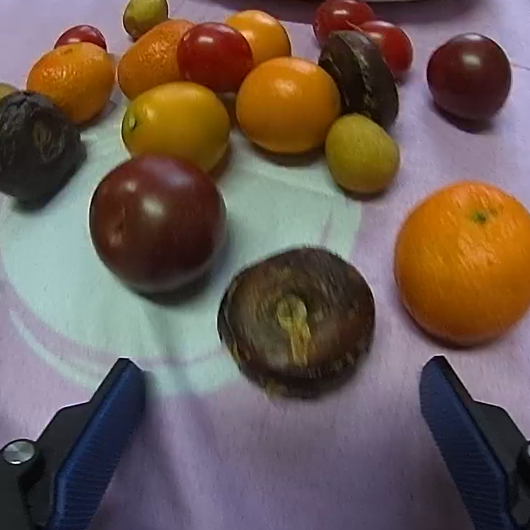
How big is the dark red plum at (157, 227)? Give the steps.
True size ≈ 3.9 cm
Edges: (157, 156), (157, 295)
Apparent size = 295 − 156 = 139 px
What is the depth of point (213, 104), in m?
0.144
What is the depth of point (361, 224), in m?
0.150
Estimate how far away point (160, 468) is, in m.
0.107
